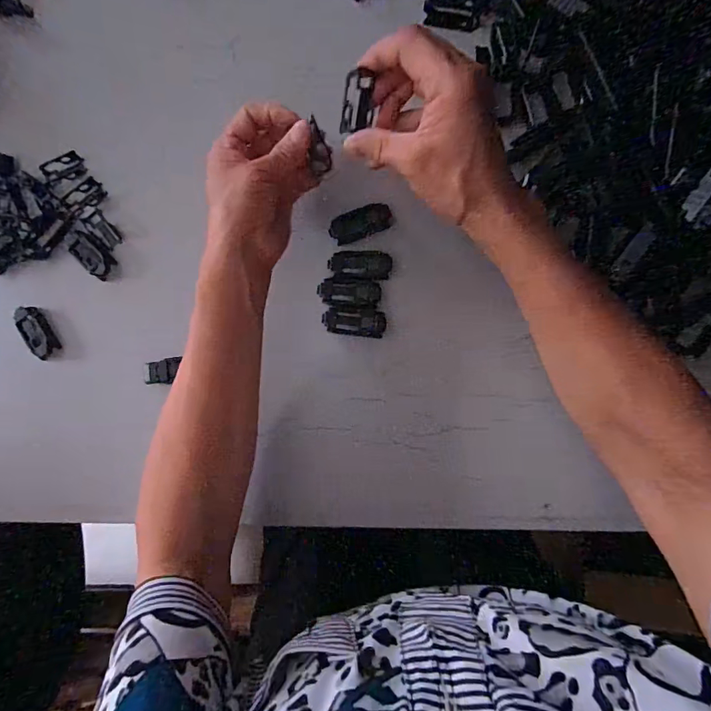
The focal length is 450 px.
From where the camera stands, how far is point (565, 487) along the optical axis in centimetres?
35.5

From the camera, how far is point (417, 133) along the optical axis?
0.915ft

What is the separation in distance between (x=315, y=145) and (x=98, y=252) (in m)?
0.211

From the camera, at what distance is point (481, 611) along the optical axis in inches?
10.89

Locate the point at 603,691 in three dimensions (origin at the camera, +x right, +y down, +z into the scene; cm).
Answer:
(10.9, 15.1, 22.1)

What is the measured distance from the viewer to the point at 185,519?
28.3 cm

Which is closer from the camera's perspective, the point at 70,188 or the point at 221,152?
the point at 221,152

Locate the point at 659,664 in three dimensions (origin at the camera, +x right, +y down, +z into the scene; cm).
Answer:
(15.1, 15.6, 25.2)

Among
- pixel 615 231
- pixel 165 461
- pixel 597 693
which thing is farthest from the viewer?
pixel 615 231

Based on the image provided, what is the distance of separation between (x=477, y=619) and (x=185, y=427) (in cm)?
21.1

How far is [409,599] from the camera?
0.299 m

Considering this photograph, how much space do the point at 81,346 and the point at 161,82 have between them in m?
0.252

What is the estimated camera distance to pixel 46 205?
0.375m

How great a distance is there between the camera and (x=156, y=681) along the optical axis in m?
0.216

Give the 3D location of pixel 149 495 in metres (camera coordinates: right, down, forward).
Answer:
(-0.139, 0.094, 0.286)

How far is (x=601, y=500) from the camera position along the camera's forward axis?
34.3 cm

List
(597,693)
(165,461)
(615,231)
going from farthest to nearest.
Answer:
(615,231) > (165,461) > (597,693)

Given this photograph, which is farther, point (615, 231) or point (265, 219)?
point (615, 231)

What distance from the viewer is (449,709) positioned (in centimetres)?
22.6

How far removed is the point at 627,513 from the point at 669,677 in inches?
4.16

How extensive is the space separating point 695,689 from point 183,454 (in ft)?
0.956

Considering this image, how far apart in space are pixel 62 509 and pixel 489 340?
394mm

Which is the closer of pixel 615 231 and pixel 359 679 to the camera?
pixel 359 679
